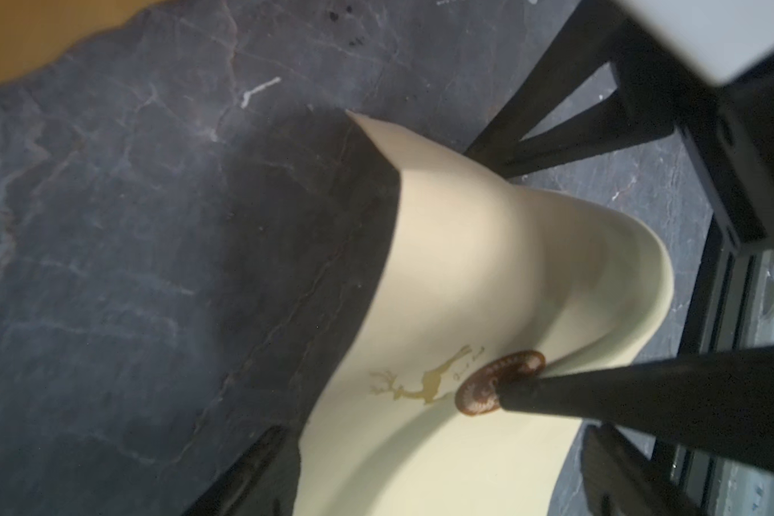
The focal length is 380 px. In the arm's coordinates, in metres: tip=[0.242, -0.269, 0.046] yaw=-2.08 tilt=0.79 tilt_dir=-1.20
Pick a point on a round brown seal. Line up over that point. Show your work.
Round brown seal: pixel (486, 381)
Going straight down, the gripper lands at: (377, 395)
Gap right in the image ~ 0.028 m
Gap up in the image ~ 0.004 m
Image right, in the arm's axes = (cos(yaw), sin(yaw)) = (cos(-2.08), sin(-2.08)) = (-0.487, -0.873)
Image up, in the arm's axes = (-sin(yaw), cos(yaw)) = (0.873, -0.487)
Move = gap right * image right + gap up * image up = 0.028 * (-0.487, -0.873) + 0.004 * (0.873, -0.487) = (-0.010, -0.026) m
New position = tip + move = (0.242, -0.269) + (-0.010, -0.026) = (0.232, -0.295) m
Distance to move = sqrt((-0.010)**2 + (-0.026)**2) = 0.028 m
Lined up before moving (within 0.02 m)? 0.028 >= 0.02, so no
